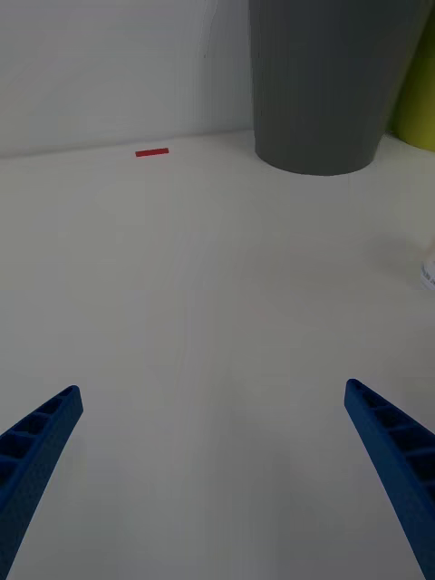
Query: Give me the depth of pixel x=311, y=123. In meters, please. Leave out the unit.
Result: 0.387
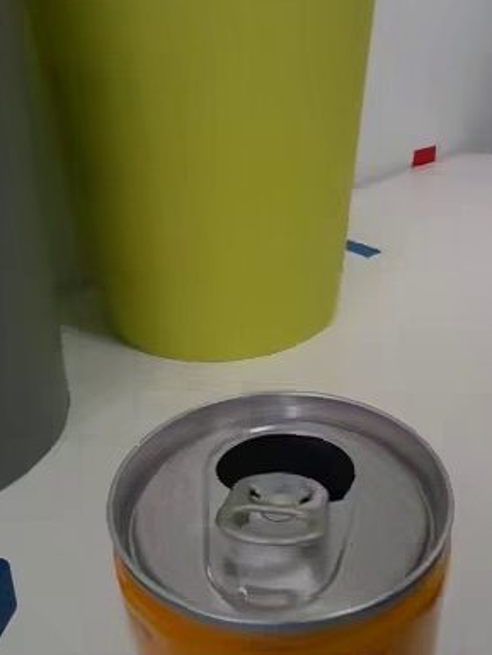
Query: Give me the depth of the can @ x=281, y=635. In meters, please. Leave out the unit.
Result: 0.081
